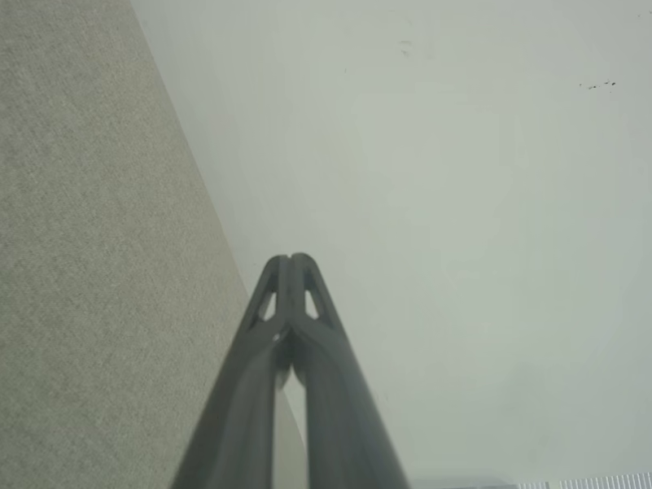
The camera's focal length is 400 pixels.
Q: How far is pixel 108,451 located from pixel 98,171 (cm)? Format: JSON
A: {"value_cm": 15.3}
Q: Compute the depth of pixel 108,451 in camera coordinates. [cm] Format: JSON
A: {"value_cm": 20.2}
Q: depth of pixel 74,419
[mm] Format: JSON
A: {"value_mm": 183}
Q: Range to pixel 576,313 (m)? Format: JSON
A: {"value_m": 0.758}
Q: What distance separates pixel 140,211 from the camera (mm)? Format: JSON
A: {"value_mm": 261}
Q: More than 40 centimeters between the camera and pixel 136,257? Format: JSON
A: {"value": false}
